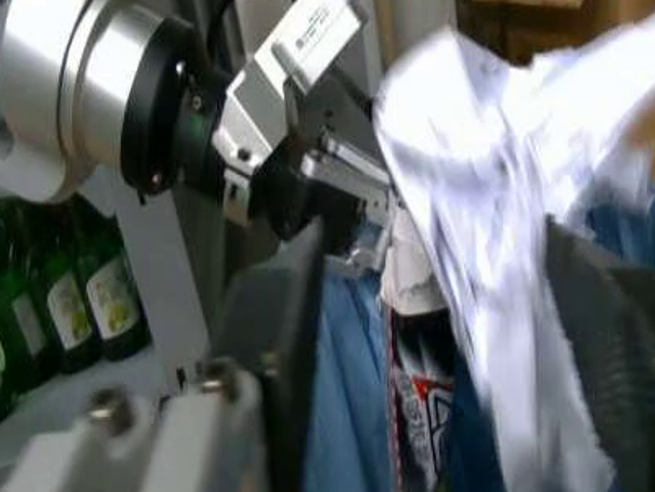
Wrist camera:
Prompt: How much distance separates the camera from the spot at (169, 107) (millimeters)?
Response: Around 262 mm.

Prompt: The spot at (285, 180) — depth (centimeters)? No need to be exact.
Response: Roughly 26 cm from the viewpoint.

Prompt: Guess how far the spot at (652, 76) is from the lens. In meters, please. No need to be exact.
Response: It's about 0.16 m away.

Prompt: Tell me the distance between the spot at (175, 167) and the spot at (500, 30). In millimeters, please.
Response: They're about 654 mm apart.

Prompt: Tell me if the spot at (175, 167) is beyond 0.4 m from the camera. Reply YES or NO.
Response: NO

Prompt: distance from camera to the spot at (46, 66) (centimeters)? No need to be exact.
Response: It's 26 cm away.

